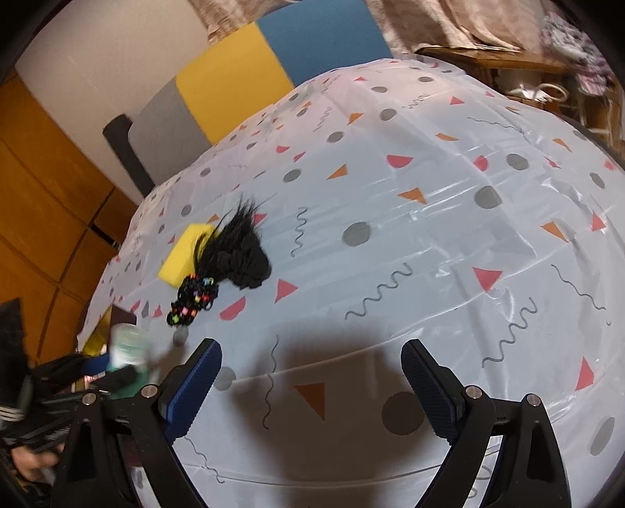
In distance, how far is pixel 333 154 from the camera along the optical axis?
1.064ft

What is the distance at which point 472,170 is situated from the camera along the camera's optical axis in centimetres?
20.1

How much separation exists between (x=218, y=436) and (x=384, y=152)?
0.377m

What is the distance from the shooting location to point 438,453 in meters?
0.108

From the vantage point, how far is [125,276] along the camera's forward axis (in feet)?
1.573

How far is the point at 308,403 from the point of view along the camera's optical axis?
169 millimetres

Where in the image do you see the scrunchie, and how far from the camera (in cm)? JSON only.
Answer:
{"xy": [245, 261], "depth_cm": 23.4}

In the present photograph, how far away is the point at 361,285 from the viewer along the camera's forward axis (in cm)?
20.5

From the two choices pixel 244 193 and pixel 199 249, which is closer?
pixel 199 249

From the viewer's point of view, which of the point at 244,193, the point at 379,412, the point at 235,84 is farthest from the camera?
the point at 235,84

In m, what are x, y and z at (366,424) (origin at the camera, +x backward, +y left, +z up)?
(-0.143, -0.039, -0.107)

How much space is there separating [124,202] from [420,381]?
5.715ft

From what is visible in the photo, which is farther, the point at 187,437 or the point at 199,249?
the point at 199,249

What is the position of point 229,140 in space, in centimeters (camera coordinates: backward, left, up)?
(-71.5, 28.6, 46.4)

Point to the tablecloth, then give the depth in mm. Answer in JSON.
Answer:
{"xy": [429, 234], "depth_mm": 197}

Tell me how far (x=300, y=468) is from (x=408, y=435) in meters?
0.085

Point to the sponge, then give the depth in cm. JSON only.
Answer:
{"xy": [183, 254], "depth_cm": 30.1}

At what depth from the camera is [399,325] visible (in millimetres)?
172

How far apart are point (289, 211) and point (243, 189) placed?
0.476 ft

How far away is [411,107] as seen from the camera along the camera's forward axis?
0.283m
